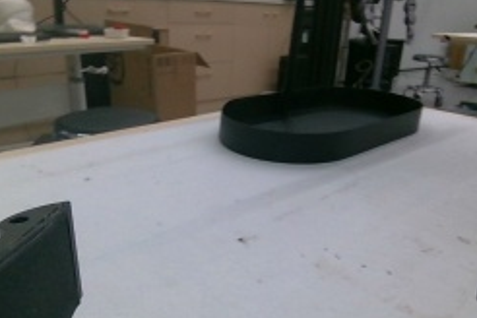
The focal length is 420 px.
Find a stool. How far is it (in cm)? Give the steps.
Location: (95, 121)
Edge pixels: (54, 128), (148, 110)
Apparent span = √((148 − 54)² + (128 − 110)²) = 96 px
Physical span ≈ 30.6 cm
Distance = focal length × physical span / apparent span = 420 × 30.6 / 96 = 133.9 cm
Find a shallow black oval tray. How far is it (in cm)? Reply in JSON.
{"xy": [297, 117], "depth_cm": 56.3}
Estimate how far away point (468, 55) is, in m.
4.006
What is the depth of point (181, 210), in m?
0.304
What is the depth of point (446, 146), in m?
0.476
